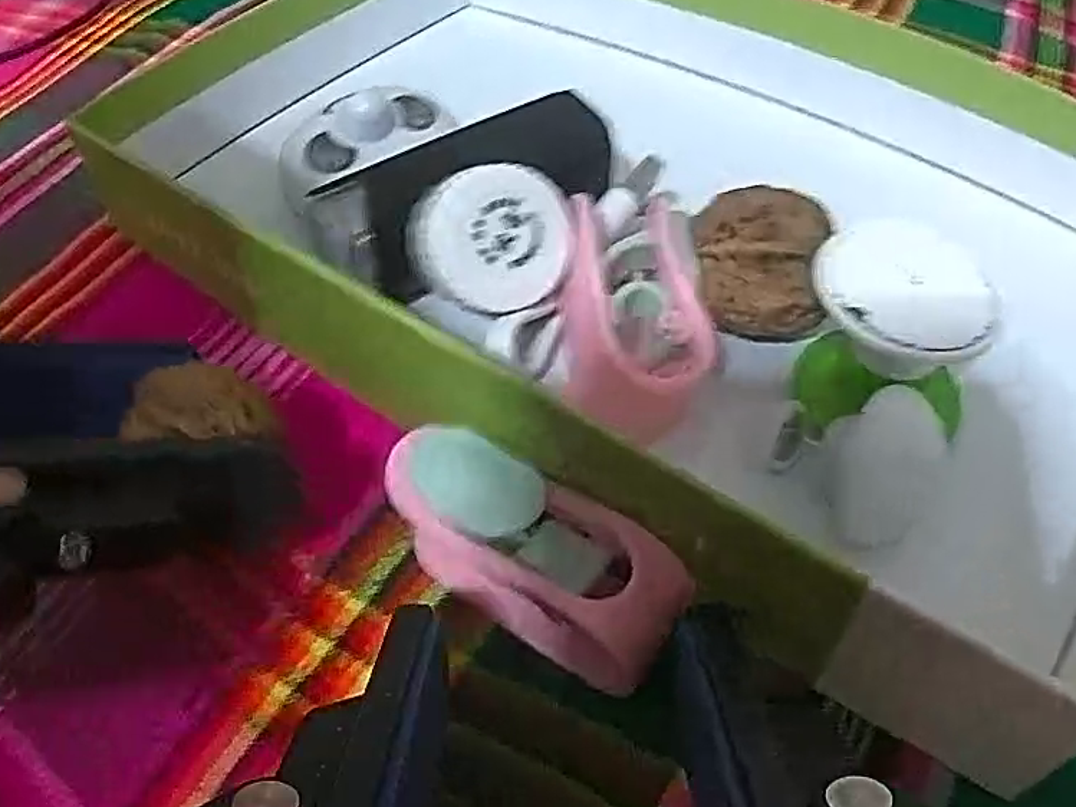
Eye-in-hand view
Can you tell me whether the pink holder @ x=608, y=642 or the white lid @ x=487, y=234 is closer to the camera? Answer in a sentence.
Of the white lid @ x=487, y=234 and the pink holder @ x=608, y=642, the one nearer the lens is the pink holder.
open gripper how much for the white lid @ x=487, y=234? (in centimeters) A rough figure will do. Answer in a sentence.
To fit around the white lid @ x=487, y=234, the fingers should spread 3cm.
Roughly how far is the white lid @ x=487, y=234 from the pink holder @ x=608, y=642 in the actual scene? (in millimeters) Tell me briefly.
Straight-line distance, the white lid @ x=487, y=234 to the pink holder @ x=608, y=642: 75mm.
